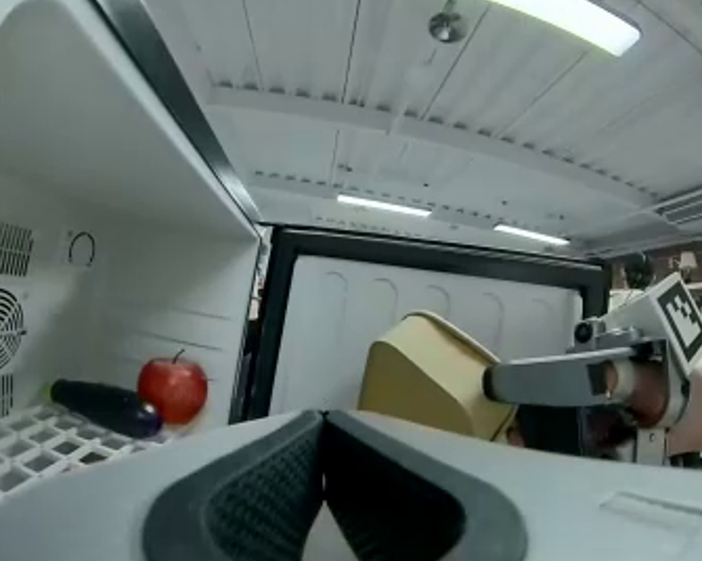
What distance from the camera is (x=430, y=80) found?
2.161 m

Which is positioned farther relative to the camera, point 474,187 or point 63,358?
point 474,187

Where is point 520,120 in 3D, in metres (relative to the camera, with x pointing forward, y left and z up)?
(2.472, -1.538, 1.398)

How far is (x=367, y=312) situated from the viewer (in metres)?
0.373

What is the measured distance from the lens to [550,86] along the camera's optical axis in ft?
6.443

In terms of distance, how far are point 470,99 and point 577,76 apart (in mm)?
855

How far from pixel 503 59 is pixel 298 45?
1479 millimetres

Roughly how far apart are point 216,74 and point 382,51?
58.37 inches

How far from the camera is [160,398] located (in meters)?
0.288

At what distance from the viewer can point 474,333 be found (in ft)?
1.148

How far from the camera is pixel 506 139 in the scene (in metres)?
2.841

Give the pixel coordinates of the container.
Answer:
[432, 367]

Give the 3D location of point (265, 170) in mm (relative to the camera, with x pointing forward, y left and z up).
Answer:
(4256, 1221, 1581)

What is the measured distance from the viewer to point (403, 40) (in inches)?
72.00

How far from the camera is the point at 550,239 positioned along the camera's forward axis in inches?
194.51

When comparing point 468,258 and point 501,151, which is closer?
point 468,258

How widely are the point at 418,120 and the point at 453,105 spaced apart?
1.284 feet

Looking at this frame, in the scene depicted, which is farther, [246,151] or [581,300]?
[246,151]
